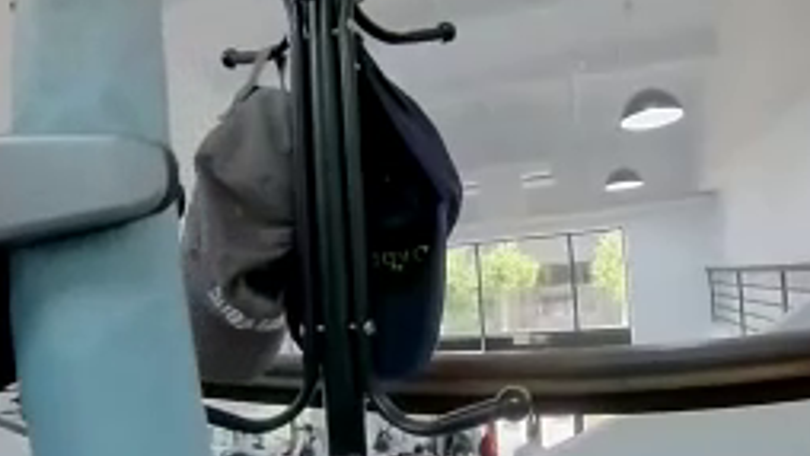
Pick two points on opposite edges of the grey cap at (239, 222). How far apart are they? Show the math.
Real size ≈ 25.8 cm
Edge pixels: (239, 97), (239, 381)
Apparent size = 381 - 97 = 284 px
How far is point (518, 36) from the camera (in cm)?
405.0
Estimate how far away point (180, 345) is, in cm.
15.4
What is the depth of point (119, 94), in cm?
15.2
